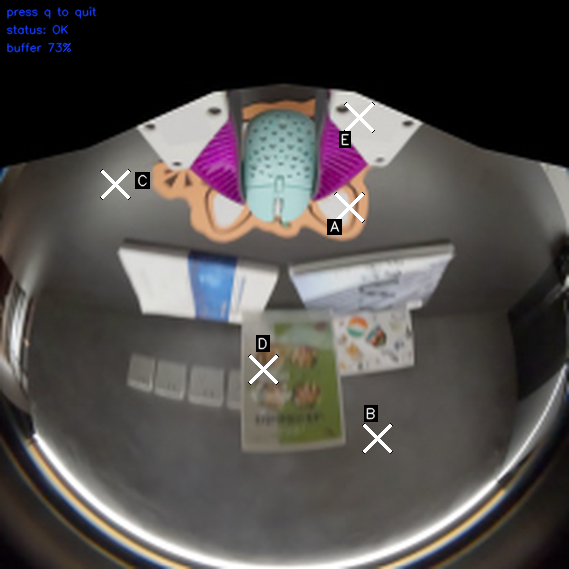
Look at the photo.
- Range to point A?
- About 0.267 m.
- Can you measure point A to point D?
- About 0.357 m.
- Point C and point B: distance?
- About 0.734 m.
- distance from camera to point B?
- About 0.420 m.
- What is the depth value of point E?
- About 0.062 m.
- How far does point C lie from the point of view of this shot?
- About 0.216 m.
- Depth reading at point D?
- About 0.447 m.
